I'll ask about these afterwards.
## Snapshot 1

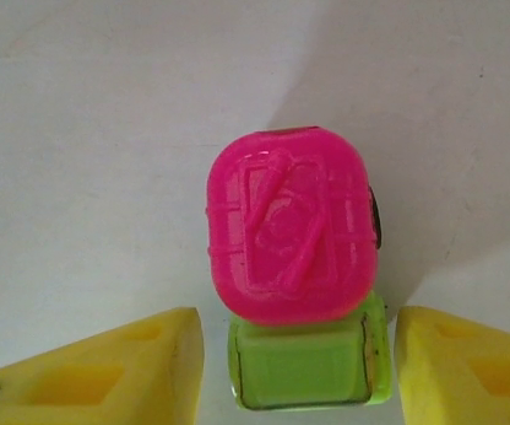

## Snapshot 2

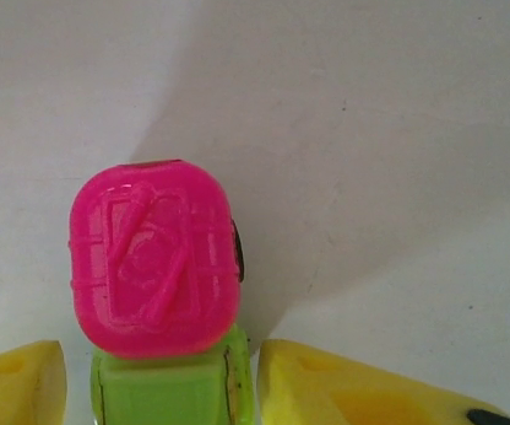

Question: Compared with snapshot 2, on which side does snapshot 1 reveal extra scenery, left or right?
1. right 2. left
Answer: 2.

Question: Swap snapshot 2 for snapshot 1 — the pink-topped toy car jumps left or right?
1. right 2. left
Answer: 1.

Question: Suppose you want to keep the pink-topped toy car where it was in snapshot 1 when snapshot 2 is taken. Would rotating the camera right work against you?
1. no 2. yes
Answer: 2.

